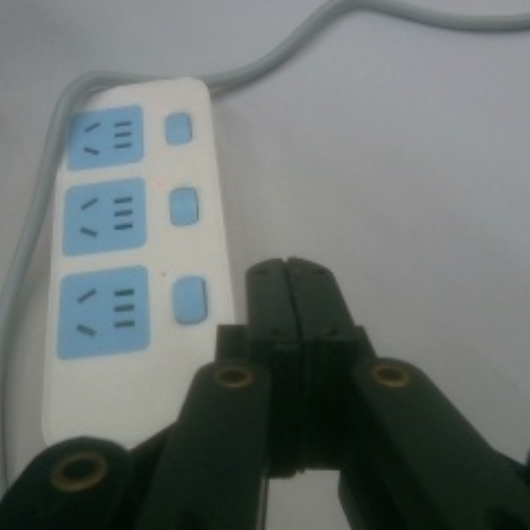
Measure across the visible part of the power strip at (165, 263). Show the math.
Actual size ≈ 7.0 cm
Edges: (54, 258), (228, 266)
Size in the image = √((228 - 54)² + (266 - 258)²) = 174 px
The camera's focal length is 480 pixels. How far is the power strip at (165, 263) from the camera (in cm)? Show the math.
Depth = focal length · actual size / size in the image = 480 · 7.0 / 174 = 19.3 cm
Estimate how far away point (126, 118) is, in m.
0.221
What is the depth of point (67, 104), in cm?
21.7
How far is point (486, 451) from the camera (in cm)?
5.6
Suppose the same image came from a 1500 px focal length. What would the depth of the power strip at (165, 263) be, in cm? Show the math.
Depth = focal length · actual size / size in the image = 1500 · 7.0 / 174 = 60.3 cm
